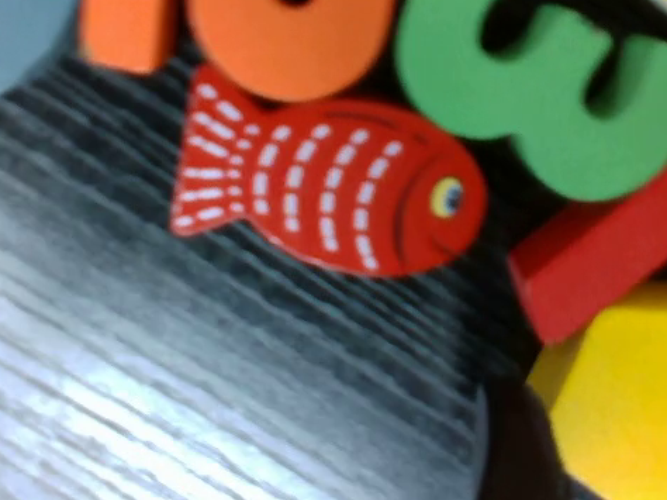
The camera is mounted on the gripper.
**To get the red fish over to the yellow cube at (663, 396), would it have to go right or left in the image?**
right

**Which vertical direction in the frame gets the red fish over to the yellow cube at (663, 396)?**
down

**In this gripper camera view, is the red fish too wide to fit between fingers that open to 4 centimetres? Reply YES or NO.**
NO

